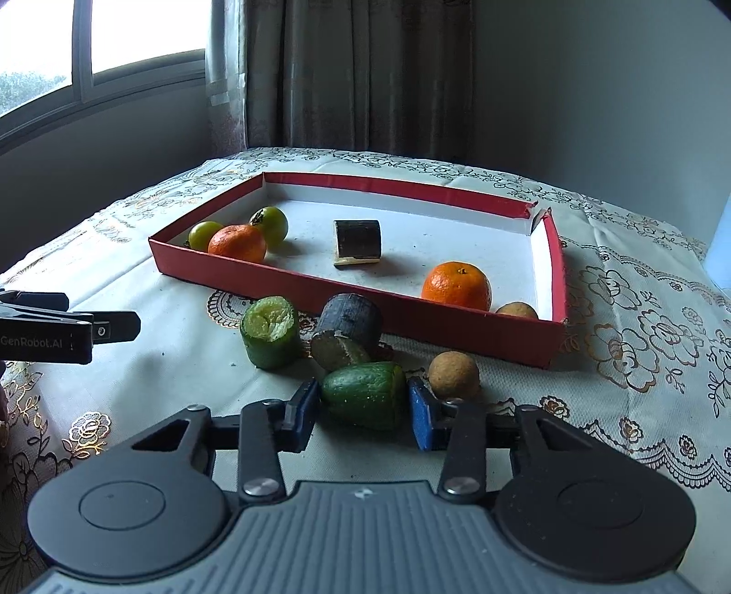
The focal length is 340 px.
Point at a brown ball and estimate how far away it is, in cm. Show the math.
Position in the image: (453, 375)
Edges: (427, 376), (479, 375)
Apparent span = sqrt((479 - 427)^2 + (376 - 375)^2) = 52 px
Real span: about 2.5 cm
Distance = focal length * real span / apparent span = 340 * 2.5 / 52 = 16.3 cm
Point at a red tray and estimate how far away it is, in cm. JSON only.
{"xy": [457, 327], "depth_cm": 18.0}
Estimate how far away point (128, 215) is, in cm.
38.9
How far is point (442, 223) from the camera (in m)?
0.32
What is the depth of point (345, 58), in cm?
72.6
